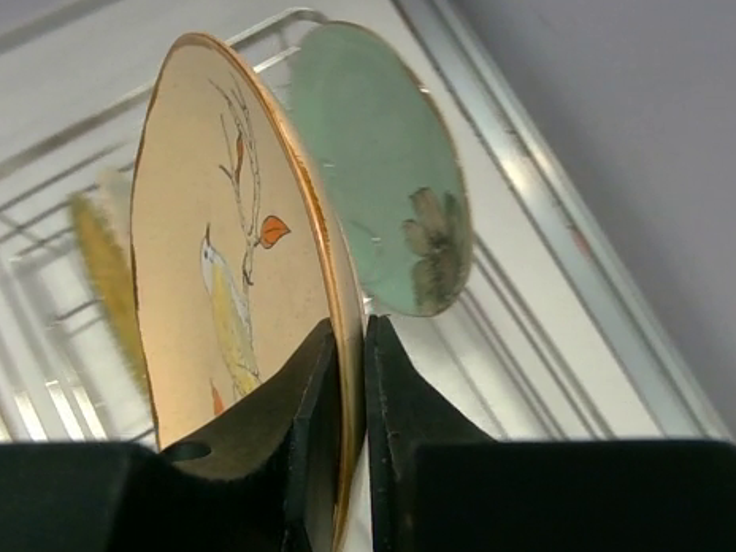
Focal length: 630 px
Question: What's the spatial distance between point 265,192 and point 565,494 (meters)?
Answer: Straight line: 0.153 m.

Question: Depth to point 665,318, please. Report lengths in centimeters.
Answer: 48.8 cm from the camera.

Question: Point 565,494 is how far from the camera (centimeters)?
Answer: It's 3.2 cm away.

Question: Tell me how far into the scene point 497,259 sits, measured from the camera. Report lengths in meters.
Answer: I'd estimate 0.508 m.

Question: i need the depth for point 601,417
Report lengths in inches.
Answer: Approximately 18.9 in.

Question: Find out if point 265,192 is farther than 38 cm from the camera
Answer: no

